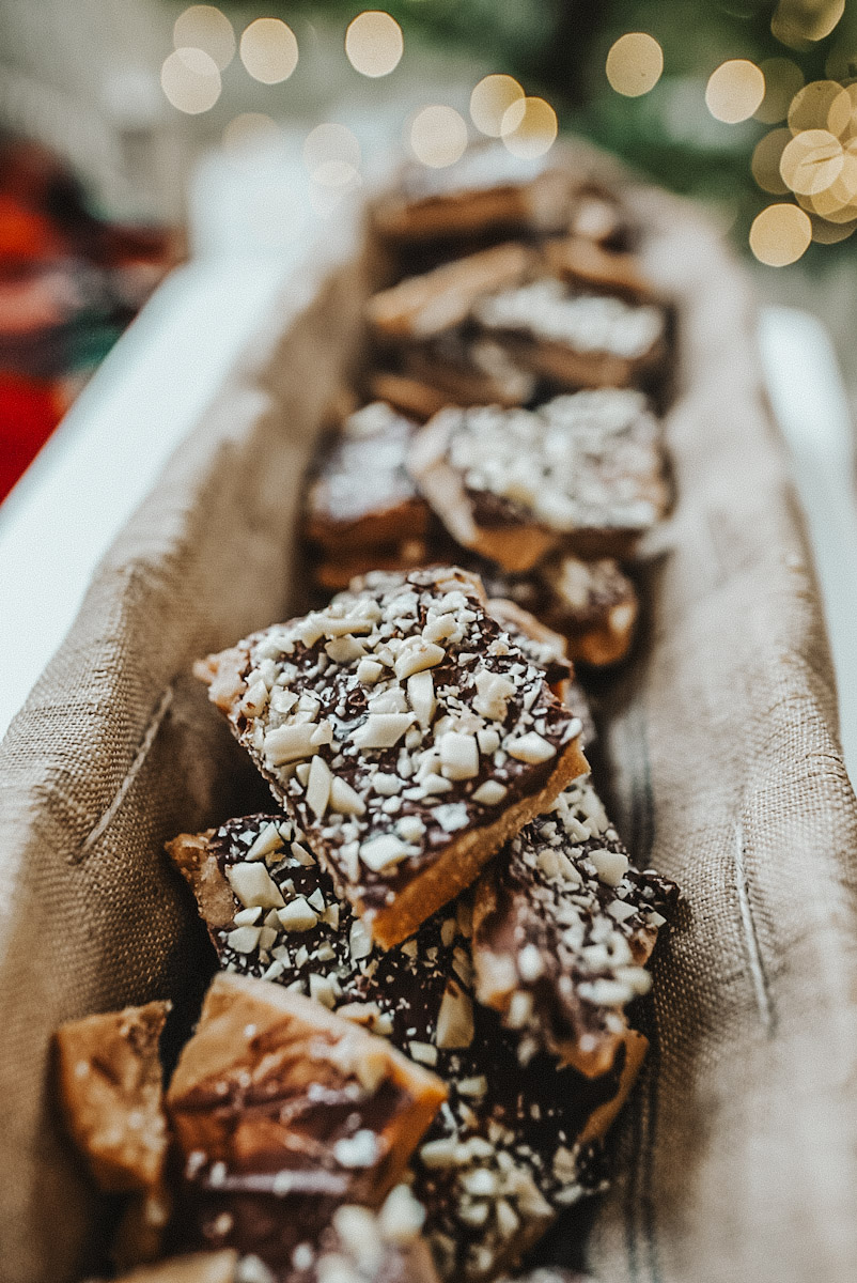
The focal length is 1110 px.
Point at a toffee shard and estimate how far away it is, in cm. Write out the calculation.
Pixel: (401, 737)
Edge pixels: (300, 621), (493, 852)
Apparent span = √((493 − 300)² + (852 − 621)²) = 301 px
Actual span ≈ 4.8 cm
Depth = focal length × actual span ÷ apparent span = 1110 × 4.8 ÷ 301 = 17.7 cm
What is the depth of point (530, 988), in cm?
15.8
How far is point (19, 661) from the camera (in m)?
0.21
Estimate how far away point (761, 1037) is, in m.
0.16
